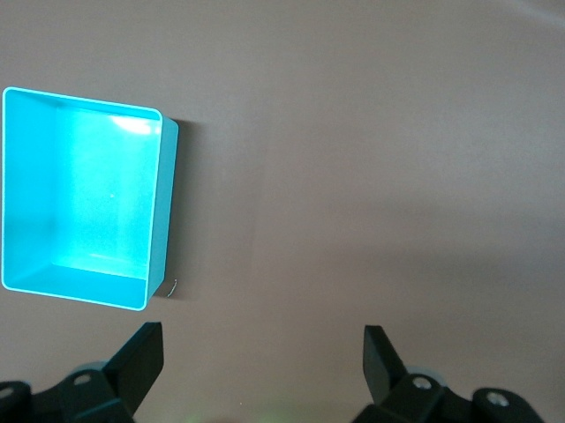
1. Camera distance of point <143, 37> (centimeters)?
I'd say 57.7 cm.
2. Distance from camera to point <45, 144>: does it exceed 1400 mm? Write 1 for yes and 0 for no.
0
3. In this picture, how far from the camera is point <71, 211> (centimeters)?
Approximately 63.0 cm.
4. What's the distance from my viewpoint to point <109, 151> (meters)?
Point <109, 151> sits about 0.610 m away.
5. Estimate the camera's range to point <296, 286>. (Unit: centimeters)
Its depth is about 64.4 cm.
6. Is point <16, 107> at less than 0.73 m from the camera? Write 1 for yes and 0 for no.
1
